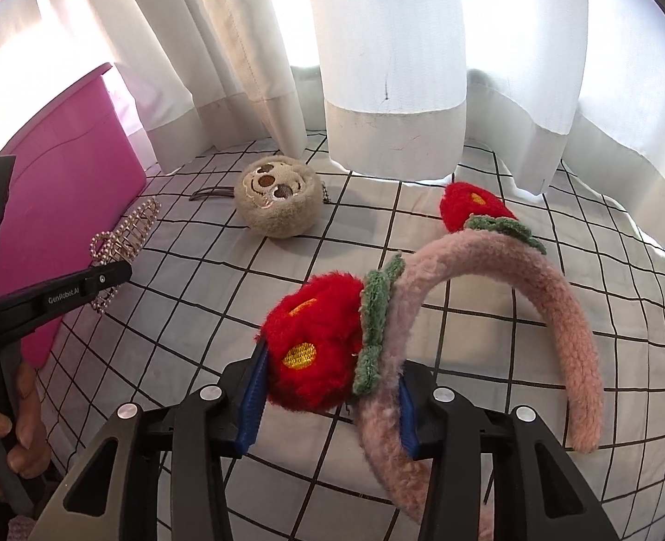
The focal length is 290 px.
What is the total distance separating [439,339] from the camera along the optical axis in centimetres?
15.6

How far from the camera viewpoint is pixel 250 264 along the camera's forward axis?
209 millimetres

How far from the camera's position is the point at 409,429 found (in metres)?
0.068

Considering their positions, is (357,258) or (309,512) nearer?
(309,512)

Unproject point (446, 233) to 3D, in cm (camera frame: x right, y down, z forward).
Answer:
(8.5, -2.8, 20.1)

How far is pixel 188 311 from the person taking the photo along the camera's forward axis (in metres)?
0.193

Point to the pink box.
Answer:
(61, 189)

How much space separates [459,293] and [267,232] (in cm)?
13.7

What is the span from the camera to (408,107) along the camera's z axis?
0.573ft

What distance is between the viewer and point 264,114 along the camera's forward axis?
0.245 m

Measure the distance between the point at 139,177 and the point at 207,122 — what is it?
4.83 inches

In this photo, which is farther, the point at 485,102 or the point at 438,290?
the point at 485,102

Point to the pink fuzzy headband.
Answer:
(512, 256)

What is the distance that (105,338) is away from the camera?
0.620 feet

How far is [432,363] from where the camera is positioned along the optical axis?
0.149 metres

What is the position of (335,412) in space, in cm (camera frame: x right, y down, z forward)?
(0.2, 7.7, 14.2)

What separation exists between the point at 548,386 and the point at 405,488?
0.116 m

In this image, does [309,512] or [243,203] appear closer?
[309,512]

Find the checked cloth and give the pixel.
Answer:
[464, 328]

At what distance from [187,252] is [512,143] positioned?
1.024 ft
